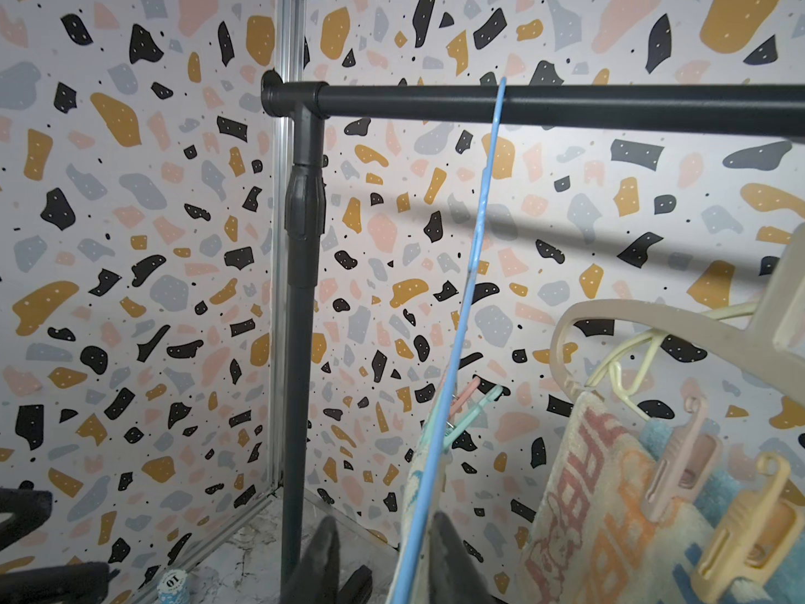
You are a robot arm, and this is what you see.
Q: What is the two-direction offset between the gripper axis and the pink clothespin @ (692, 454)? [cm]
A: right: 18cm and down: 8cm
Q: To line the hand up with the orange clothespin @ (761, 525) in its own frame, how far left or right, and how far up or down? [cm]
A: right: 17cm and down: 6cm
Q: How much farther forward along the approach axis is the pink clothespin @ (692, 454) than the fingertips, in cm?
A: 11cm
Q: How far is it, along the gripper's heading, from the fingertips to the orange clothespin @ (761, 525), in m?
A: 0.05m
